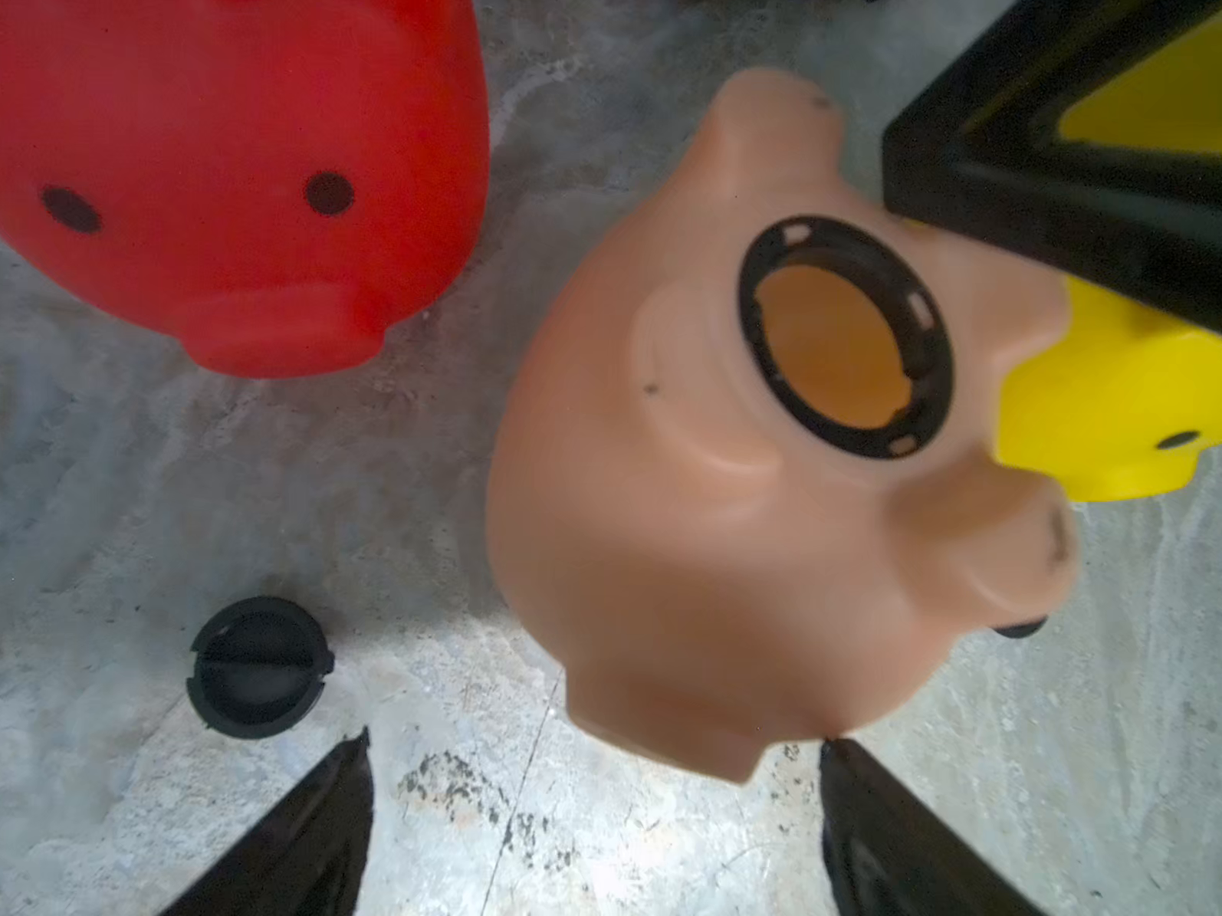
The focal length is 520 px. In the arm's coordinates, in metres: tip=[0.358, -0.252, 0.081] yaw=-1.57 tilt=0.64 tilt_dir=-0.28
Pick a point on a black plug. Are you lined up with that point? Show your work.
Black plug: pixel (259, 664)
Going straight down, the gripper lands at: (548, 667)
Gap right in the image ~ -0.081 m
Gap up in the image ~ 0.006 m
Image right, in the arm's axes = (cos(yaw), sin(yaw)) = (cos(-1.57), sin(-1.57)) = (0.001, -1.000)
Image up, in the arm's axes = (-sin(yaw), cos(yaw)) = (1.000, 0.001)
Move = gap right * image right + gap up * image up = -0.081 * (0.001, -1.000) + 0.006 * (1.000, 0.001) = (0.006, 0.081) m
Target = tip + move = (0.358, -0.252) + (0.006, 0.081) = (0.364, -0.171) m
Length of the move = sqrt(0.006**2 + 0.081**2) = 0.081 m
Lined up (within 0.02 m)? 0.081 >= 0.02, so no
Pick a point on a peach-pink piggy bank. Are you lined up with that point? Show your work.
Peach-pink piggy bank: pixel (745, 514)
Going straight down, the gripper lands at: (548, 667)
Gap right in the image ~ 0.017 m
Gap up in the image ~ 0.041 m
Image right, in the arm's axes = (cos(yaw), sin(yaw)) = (cos(-1.57), sin(-1.57)) = (0.001, -1.000)
Image up, in the arm's axes = (-sin(yaw), cos(yaw)) = (1.000, 0.001)
Move = gap right * image right + gap up * image up = 0.017 * (0.001, -1.000) + 0.041 * (1.000, 0.001) = (0.041, -0.017) m
Target = tip + move = (0.358, -0.252) + (0.041, -0.017) = (0.399, -0.269) m
Length of the move = sqrt(0.041**2 + (-0.017)**2) = 0.044 m
Lined up (within 0.02 m)? 0.044 >= 0.02, so no
